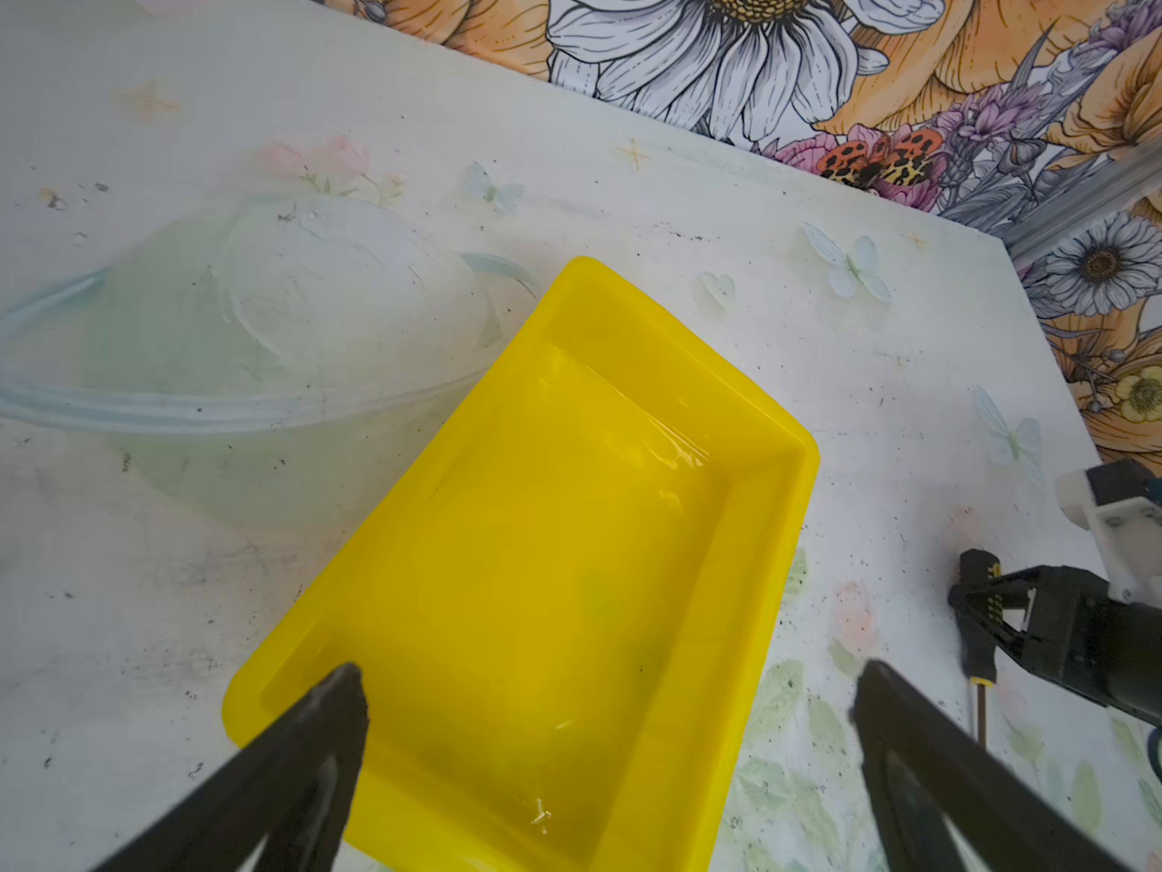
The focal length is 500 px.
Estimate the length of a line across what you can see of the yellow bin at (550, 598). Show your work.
Real size ≈ 17.0 cm
Opposite edges: (396, 486), (735, 761)
Size in pixels = √((735 - 396)² + (761 - 486)²) = 437 px
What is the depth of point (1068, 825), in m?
0.061
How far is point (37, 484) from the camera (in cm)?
20.7
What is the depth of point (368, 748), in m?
0.212
